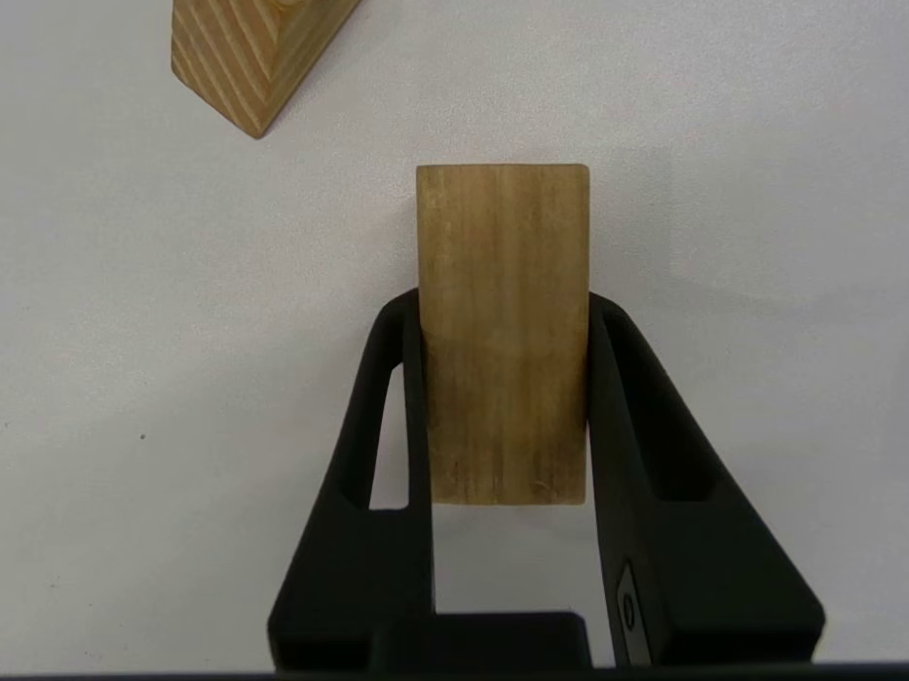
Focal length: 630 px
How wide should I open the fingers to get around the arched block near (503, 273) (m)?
Looks like 0.028 metres.
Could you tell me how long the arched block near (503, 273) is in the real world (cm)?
I'd put the arched block near (503, 273) at 5.9 centimetres.
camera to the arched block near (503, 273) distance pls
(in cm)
10.5 centimetres, roughly.
